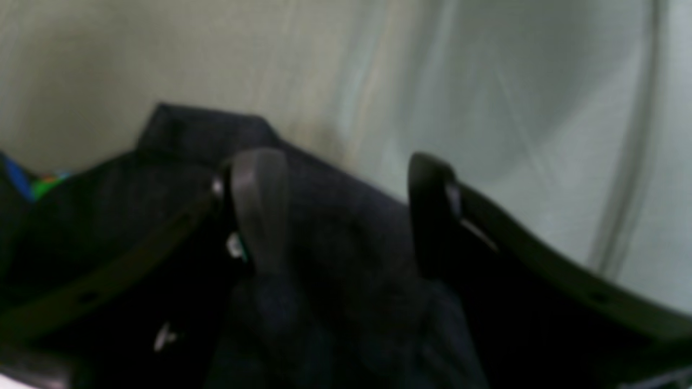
Prompt: Find the depth of pixel (92,67). Answer in a sentence.
Response: The camera is separated from pixel (92,67) by 15.8cm.

Prompt: Could you check which is nearer to the camera, pixel (51,46) or pixel (651,326)? Answer in a sentence.
Response: Measured from the camera, the closer of pixel (51,46) and pixel (651,326) is pixel (651,326).

Prompt: Please tell me the depth of pixel (101,97) as seen from the camera. Answer in a sentence.
Response: The distance from the camera to pixel (101,97) is 15.8cm.

Prompt: Along the viewing direction, how far away is pixel (101,54)? Answer in a sentence.
Response: The camera sees pixel (101,54) at a depth of 15.8cm.

Prompt: If I'm looking through this camera, how far away is pixel (131,107)? Answer in a sentence.
Response: Pixel (131,107) is at a depth of 15.8cm.

Prompt: Camera-to-pixel (534,205) range? Answer in a sentence.
Response: The camera sees pixel (534,205) at a depth of 14.4cm.

